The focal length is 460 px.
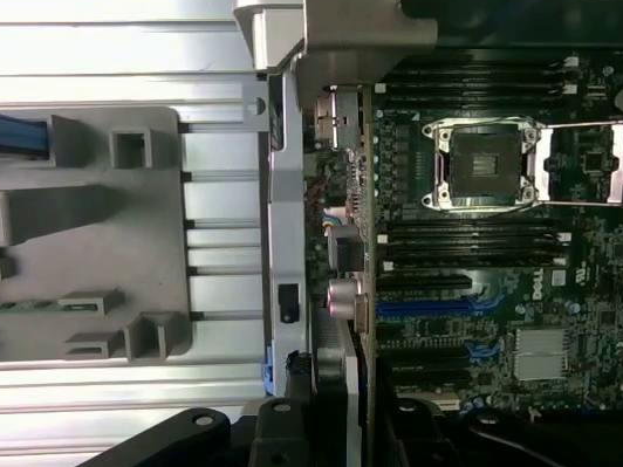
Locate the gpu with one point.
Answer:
(362, 251)

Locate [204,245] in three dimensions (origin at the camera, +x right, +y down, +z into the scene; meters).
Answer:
(-0.090, 0.010, 0.390)

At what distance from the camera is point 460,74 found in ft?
1.17

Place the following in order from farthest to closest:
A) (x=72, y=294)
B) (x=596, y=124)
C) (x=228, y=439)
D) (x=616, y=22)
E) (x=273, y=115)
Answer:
(x=72, y=294) → (x=596, y=124) → (x=616, y=22) → (x=273, y=115) → (x=228, y=439)

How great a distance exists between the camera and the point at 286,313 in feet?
0.74

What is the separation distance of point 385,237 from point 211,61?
19.8 centimetres

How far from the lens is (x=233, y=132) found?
1.241 ft

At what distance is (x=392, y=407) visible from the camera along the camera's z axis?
10.8 centimetres

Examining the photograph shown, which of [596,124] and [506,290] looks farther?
[506,290]

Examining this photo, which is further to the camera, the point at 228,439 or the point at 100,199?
the point at 100,199

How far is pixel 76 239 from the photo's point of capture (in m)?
0.38

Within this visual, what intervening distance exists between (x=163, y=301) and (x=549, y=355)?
1.079 ft

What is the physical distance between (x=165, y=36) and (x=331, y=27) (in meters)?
0.32

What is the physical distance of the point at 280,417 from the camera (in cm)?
10.2

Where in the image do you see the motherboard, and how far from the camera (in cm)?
(529, 334), 38.0 cm

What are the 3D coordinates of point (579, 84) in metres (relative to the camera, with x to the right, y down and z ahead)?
(0.213, -0.119, 0.361)

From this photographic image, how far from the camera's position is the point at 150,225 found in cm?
38.1

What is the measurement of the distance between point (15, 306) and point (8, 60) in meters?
0.20

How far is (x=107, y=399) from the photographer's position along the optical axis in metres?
0.40
